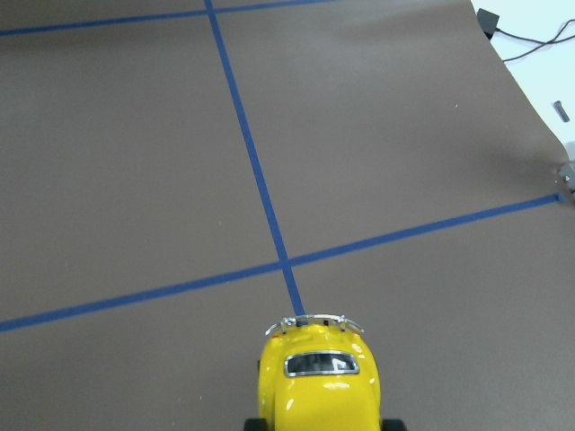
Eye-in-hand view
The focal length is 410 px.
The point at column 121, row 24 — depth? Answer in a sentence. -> I'd say 574 millimeters.
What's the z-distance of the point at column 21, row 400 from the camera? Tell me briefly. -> Depth: 361 millimeters.
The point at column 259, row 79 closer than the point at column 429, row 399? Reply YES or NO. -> NO
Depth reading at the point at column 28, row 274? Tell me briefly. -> Depth: 412 millimeters.
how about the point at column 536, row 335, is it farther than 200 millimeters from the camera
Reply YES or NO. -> YES
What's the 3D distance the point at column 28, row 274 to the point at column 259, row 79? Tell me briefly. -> Estimated: 356 millimeters.
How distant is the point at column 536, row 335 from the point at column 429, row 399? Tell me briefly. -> 143 millimeters
